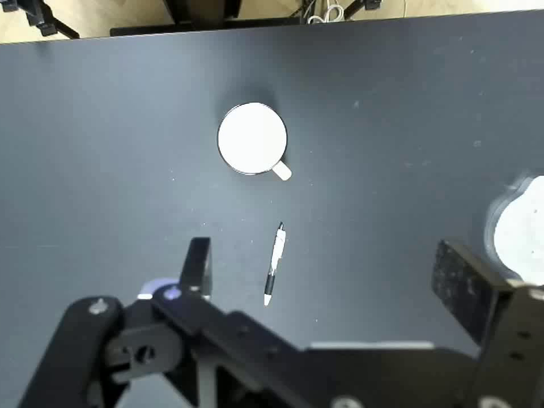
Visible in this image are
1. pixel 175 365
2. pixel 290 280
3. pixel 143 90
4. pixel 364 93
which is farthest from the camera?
pixel 290 280

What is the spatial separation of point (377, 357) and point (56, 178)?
0.629 m

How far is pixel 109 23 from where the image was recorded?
51.40 inches

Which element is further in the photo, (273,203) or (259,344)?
(273,203)

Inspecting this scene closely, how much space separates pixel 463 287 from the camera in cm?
14.3

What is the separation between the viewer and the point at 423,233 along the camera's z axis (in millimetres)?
710

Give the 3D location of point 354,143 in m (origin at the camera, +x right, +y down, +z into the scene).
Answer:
(0.129, -0.096, 0.664)

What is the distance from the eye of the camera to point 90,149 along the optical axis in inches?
24.04

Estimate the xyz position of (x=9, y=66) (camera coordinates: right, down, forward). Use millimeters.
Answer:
(-373, -197, 572)

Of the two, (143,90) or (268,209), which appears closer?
(143,90)

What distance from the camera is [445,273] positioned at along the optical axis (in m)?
0.156

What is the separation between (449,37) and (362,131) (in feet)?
0.629

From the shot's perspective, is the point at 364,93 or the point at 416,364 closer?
the point at 416,364

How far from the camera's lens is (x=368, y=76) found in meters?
0.647

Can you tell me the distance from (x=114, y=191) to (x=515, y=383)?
24.51 inches

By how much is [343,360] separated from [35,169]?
638 millimetres

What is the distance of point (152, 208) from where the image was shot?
0.641 metres

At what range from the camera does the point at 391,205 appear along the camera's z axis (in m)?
0.693

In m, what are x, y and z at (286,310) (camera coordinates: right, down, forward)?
(0.024, 0.180, 0.704)

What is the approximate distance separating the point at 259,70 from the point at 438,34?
0.278m

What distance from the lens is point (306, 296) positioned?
70.4 centimetres

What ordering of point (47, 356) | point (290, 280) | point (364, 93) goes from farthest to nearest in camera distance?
point (290, 280), point (364, 93), point (47, 356)

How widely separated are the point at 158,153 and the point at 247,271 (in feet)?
0.777
